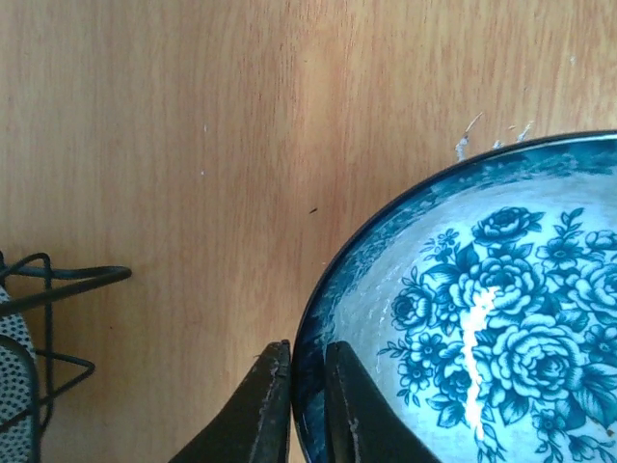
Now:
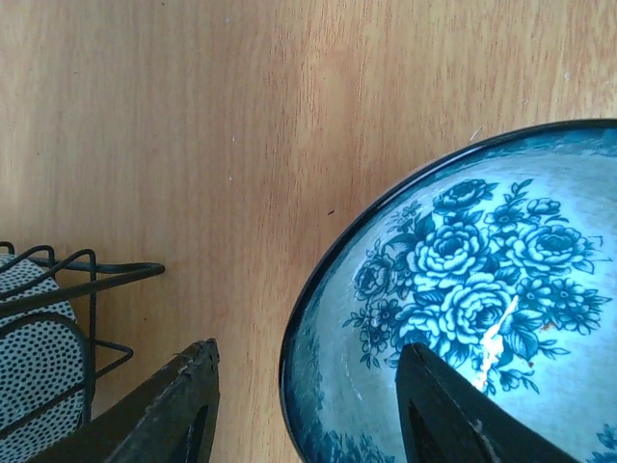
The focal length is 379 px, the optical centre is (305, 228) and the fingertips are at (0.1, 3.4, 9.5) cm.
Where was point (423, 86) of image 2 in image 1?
[415, 70]
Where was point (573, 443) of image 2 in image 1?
out of view
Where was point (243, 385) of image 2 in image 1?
[218, 399]
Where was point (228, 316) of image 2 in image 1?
[201, 324]
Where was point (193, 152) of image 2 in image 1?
[160, 143]
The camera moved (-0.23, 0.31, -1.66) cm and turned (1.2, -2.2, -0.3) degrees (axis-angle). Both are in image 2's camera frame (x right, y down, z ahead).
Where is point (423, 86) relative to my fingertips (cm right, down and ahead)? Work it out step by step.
Match in image 1: (415, 70)
Lens distortion: small
Without the rotation = (415, 70) rotated by (-1.2, 2.2, 0.3) degrees = (431, 78)
Shift in x = 431 − 423 = 8 px, too small to triangulate
Depth by eye ≈ 16.2 cm
Right of the camera = (x − centre x) × depth ÷ focal length = (423 − 305) × 16.2 ÷ 379 = 5.0 cm
Down from the camera = (y − centre y) × depth ÷ focal length = (86 − 228) × 16.2 ÷ 379 = -6.1 cm
From the fingertips = (right, down, depth) − fingertips = (5.0, -6.1, 16.2) − (0.1, 3.4, 9.5) = (4.9, -9.5, 6.7) cm
Between the fingers? no
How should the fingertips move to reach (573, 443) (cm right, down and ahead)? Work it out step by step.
Match in image 1: out of view, so can't triangulate
Depth by eye ≈ 12.1 cm
Right of the camera = (x − centre x) × depth ÷ focal length = (573 − 305) × 12.1 ÷ 379 = 8.6 cm
Down from the camera = (y − centre y) × depth ÷ focal length = (443 − 228) × 12.1 ÷ 379 = 6.9 cm
From the fingertips = (right, down, depth) − fingertips = (8.6, 6.9, 12.1) − (0.1, 3.4, 9.5) = (8.5, 3.5, 2.6) cm
Between the fingers? no
